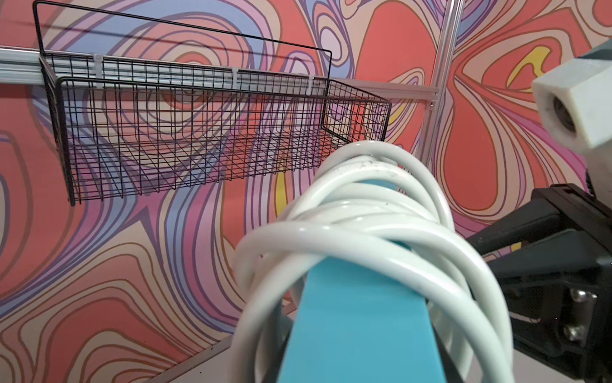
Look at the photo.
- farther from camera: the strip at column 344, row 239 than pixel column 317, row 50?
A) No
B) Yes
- A) No
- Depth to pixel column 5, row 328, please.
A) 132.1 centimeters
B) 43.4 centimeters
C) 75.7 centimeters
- B) 43.4 centimeters
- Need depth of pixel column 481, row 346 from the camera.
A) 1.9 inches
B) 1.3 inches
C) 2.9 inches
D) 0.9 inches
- C) 2.9 inches
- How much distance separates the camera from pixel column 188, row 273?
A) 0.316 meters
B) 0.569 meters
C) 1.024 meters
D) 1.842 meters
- B) 0.569 meters
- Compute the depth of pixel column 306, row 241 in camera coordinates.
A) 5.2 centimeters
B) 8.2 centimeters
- B) 8.2 centimeters
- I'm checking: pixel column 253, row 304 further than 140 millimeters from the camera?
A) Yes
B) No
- B) No
